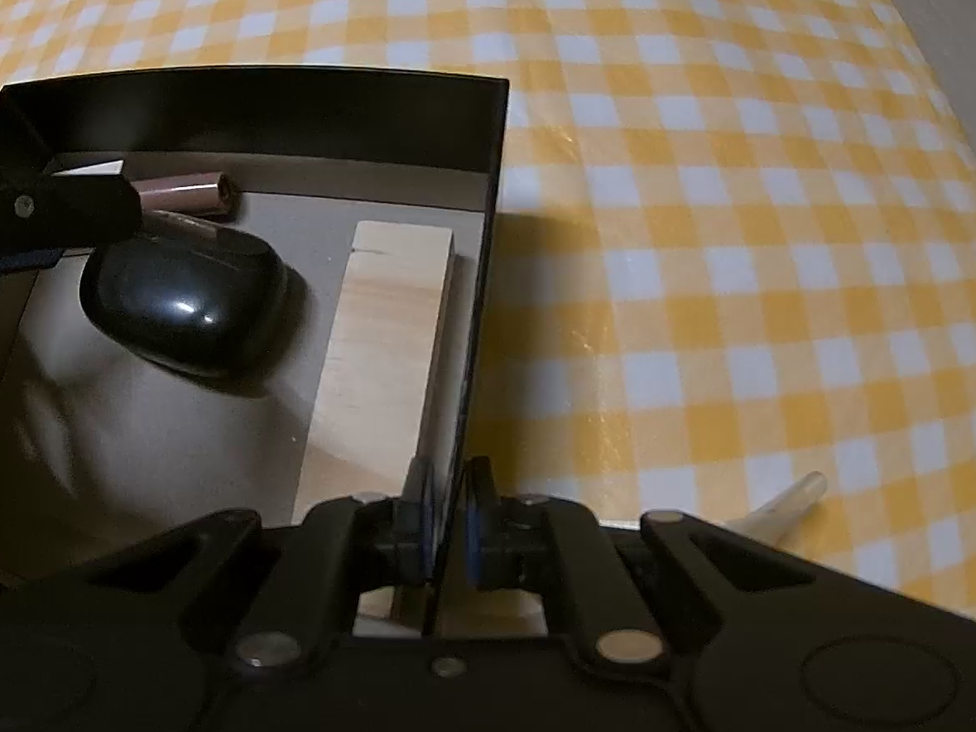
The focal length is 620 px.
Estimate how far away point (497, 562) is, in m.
0.095
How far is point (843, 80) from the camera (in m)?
0.249
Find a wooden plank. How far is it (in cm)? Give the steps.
Pixel: (368, 415)
Endpoints: (324, 365), (428, 386)
Apparent span = √((428 − 324)² + (386 − 365)²) = 106 px
True span ≈ 3.2 cm
Depth = focal length × true span / apparent span = 620 × 3.2 / 106 = 18.7 cm
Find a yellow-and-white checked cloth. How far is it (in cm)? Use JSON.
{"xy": [755, 265], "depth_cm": 20.9}
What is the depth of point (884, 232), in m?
0.214
